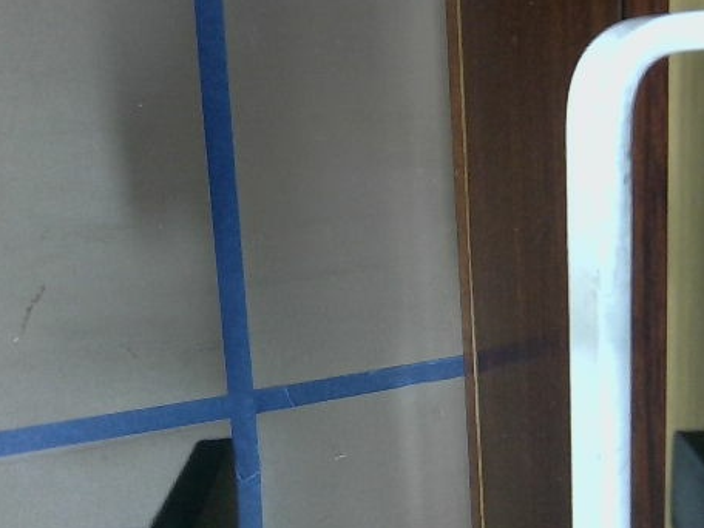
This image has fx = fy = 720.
Relative to the camera, the white bar handle near <598, 286> sits at a depth of 14.0 cm.
To line the gripper up with the white bar handle near <598, 286>, it needs to move 2.8 cm to the right.
